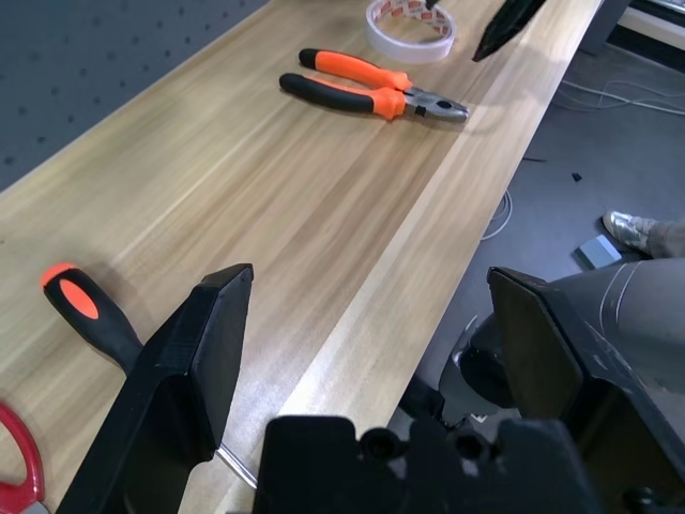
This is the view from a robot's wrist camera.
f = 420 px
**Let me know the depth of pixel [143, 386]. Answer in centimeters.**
About 7.6 cm

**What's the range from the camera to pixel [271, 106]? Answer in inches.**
About 13.3 in

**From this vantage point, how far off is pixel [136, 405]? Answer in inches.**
About 2.9 in

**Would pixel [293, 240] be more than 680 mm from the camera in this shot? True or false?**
False

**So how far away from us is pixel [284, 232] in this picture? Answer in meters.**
About 0.279 m

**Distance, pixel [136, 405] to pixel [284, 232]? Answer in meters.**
About 0.211 m

